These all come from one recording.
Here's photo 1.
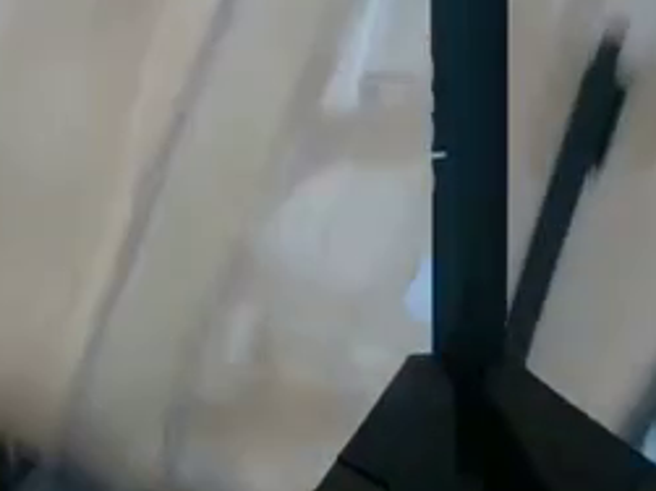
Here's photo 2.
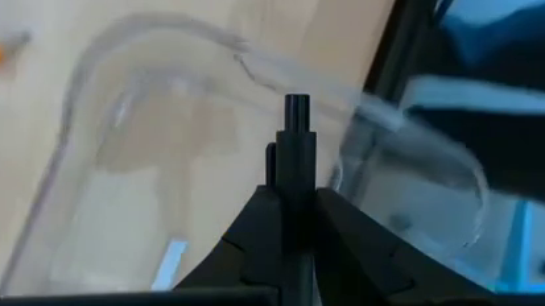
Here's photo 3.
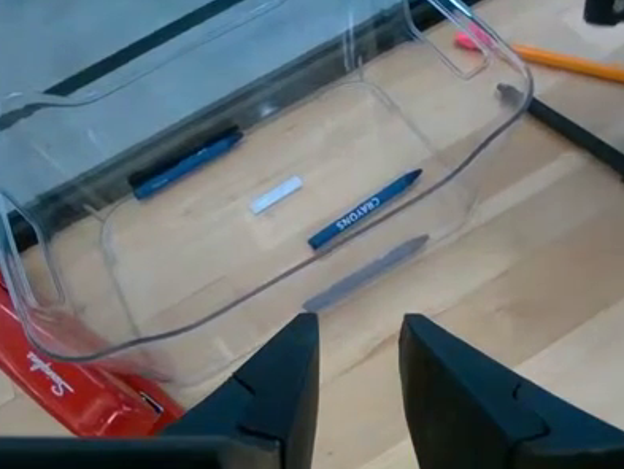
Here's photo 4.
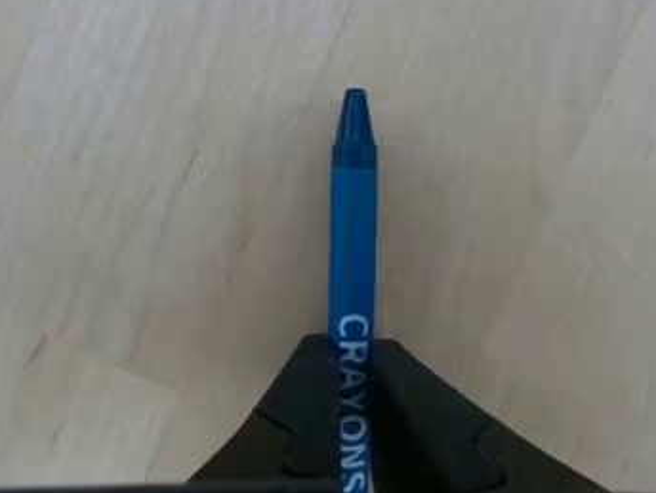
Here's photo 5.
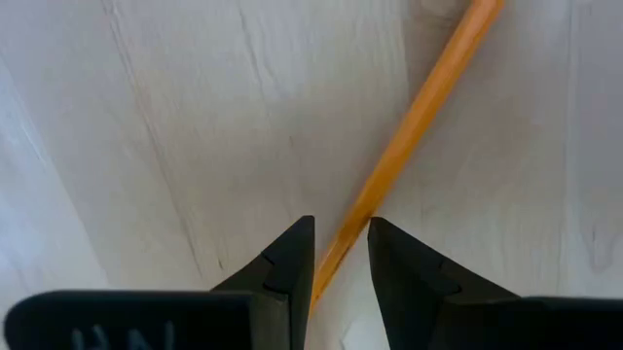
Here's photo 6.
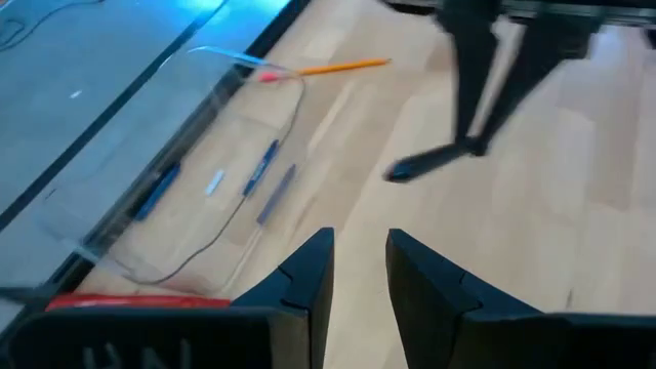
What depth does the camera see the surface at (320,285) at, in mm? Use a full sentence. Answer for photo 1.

The camera's distance to the surface at (320,285) comes out to 282 millimeters.

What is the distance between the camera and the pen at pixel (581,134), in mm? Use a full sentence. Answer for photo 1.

The scene depth at the pen at pixel (581,134) is 255 millimeters.

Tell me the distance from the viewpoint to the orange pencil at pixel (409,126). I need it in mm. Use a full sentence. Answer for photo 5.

From where the picture was taken, the orange pencil at pixel (409,126) is about 102 millimeters away.

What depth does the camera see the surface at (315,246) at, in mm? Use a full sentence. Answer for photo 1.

From the lens, the surface at (315,246) is about 279 millimeters away.

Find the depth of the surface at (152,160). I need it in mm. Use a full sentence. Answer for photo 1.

Along the camera's viewing axis, the surface at (152,160) is 283 millimeters out.

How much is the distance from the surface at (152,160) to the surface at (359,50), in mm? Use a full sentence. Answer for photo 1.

distance from the surface at (152,160) to the surface at (359,50) is roughly 77 millimeters

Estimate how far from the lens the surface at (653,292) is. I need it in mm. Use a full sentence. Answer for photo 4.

The camera sees the surface at (653,292) at a depth of 113 millimeters.

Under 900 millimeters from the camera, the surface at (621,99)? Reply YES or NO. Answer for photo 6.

YES

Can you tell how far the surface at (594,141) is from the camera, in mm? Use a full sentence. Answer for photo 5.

Looking through the camera, the surface at (594,141) is about 97 millimeters away.

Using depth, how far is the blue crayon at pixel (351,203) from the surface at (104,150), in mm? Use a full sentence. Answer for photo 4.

The blue crayon at pixel (351,203) and the surface at (104,150) sit about 43 millimeters from each other.

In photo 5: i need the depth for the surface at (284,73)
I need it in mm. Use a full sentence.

The depth of the surface at (284,73) is 103 millimeters.

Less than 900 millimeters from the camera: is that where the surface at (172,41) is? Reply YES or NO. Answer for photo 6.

NO

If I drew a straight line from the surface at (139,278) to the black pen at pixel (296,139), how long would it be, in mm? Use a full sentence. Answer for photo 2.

The direct distance between the surface at (139,278) and the black pen at pixel (296,139) works out to 185 millimeters.

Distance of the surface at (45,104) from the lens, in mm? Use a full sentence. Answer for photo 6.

The surface at (45,104) is at a depth of 1778 millimeters.

